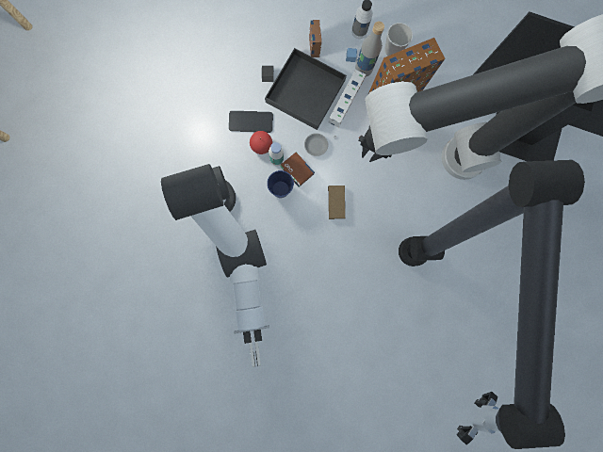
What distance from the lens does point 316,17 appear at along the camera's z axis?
1.42 metres

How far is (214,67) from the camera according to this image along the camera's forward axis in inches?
54.34

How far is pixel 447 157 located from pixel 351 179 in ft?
1.01

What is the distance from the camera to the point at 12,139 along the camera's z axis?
4.340 feet

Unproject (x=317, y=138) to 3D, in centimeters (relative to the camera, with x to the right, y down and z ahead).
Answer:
(5.3, -28.1, 135.5)

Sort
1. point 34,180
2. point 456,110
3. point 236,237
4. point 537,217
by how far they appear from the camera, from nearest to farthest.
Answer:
1. point 537,217
2. point 456,110
3. point 236,237
4. point 34,180

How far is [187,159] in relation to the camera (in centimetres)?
133.5

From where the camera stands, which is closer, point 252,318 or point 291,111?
point 252,318

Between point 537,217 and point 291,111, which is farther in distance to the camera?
point 291,111

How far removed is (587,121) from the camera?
1198 mm

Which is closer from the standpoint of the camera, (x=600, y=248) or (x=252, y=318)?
(x=252, y=318)

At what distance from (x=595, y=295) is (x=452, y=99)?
0.93 meters

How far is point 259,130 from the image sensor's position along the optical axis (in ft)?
4.42

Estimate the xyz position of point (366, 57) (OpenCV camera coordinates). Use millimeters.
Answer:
(197, -514, 1285)

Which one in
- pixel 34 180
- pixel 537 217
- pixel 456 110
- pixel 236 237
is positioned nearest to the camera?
pixel 537 217

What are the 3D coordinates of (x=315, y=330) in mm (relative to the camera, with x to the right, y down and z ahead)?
(41, 316, 1276)

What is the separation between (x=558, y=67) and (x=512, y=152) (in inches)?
25.73

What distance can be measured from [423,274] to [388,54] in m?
0.73

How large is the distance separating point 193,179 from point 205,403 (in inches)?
28.88

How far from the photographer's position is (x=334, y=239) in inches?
51.83

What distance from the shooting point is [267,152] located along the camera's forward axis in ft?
4.30

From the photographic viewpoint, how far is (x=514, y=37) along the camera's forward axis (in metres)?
0.98

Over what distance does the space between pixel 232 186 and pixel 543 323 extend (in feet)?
2.99
